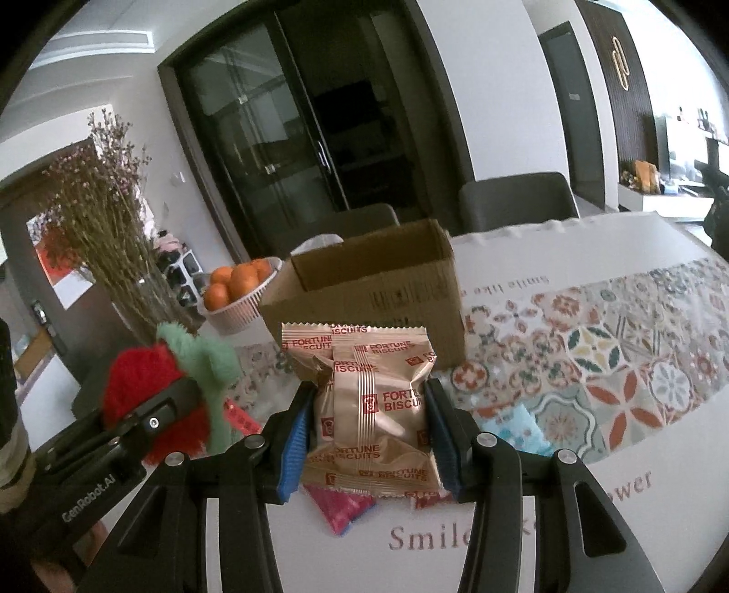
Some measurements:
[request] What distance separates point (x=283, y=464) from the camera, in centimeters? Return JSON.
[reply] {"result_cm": 7.0}
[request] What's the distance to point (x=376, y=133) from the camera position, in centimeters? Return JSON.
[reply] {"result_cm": 136.4}
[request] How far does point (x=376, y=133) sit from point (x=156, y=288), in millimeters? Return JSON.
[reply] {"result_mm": 1442}
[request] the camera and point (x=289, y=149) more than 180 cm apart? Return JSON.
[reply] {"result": false}
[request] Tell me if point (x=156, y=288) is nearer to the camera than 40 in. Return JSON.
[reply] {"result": true}
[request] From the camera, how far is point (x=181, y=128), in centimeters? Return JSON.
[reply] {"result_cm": 116.1}
